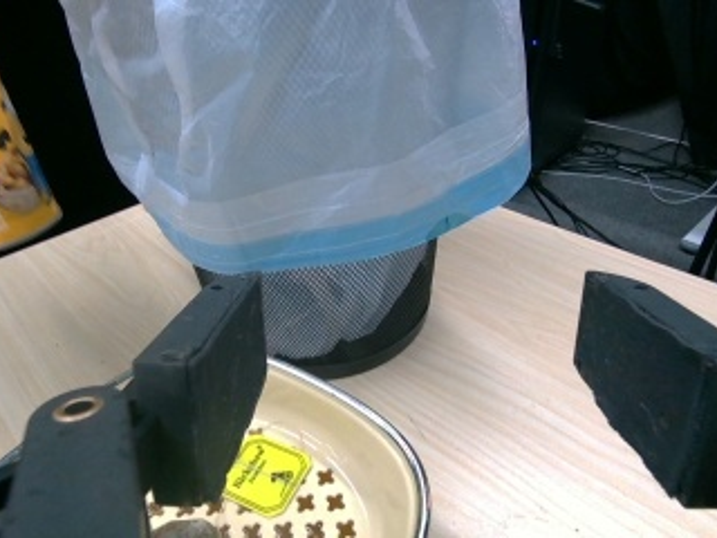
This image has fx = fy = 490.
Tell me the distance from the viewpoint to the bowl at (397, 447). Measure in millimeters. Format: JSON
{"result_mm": 173}
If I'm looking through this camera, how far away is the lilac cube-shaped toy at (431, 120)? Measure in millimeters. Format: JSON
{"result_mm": null}
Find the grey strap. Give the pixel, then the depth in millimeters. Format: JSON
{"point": null, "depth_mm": null}
